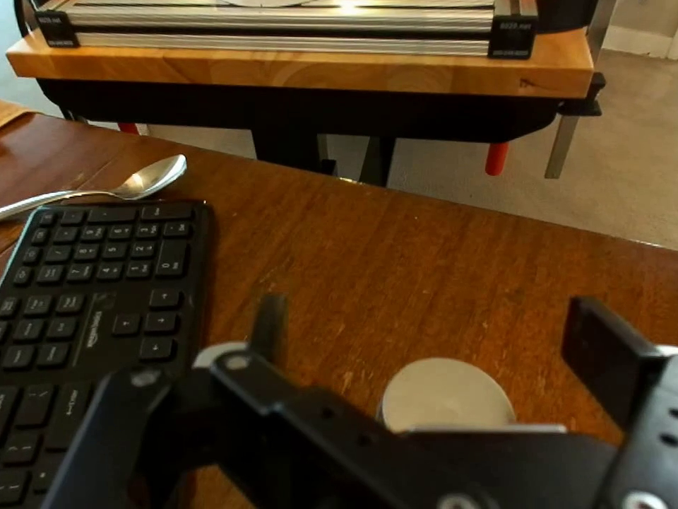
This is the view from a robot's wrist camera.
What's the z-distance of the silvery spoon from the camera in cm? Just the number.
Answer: 41.9
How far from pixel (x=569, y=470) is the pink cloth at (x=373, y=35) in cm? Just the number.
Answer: Not found
